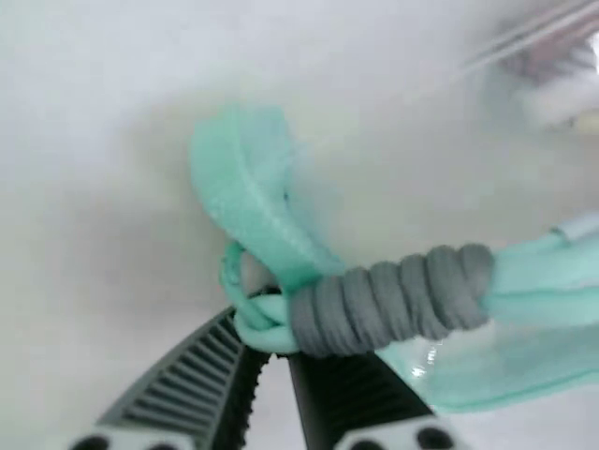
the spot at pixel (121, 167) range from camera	0.132 m
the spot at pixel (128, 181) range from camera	0.135 m
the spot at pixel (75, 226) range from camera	0.141 m
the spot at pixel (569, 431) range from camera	0.207 m
